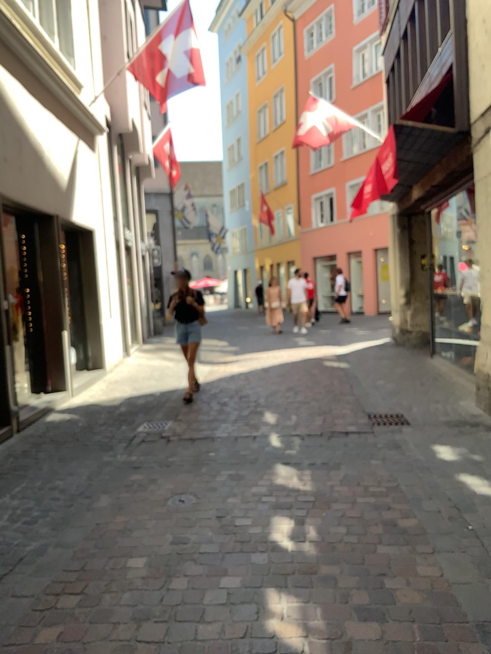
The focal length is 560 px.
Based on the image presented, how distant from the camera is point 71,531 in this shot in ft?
10.6

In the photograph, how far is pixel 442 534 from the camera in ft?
9.73

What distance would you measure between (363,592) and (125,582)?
1.09 metres

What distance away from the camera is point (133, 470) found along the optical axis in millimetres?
4246

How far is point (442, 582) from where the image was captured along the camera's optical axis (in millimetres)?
2496

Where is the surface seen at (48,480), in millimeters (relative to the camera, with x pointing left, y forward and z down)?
(1463, 4102, 1148)

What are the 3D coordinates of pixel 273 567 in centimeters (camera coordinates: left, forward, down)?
(-13, 266, 116)

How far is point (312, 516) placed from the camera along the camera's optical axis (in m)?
3.23

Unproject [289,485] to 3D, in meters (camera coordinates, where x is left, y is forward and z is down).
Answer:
(-0.29, 3.75, 1.09)

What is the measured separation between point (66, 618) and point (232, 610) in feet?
2.35

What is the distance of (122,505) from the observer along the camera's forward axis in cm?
356

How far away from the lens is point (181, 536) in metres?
3.05

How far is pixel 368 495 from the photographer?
351 centimetres

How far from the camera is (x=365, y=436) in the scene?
4.88 m
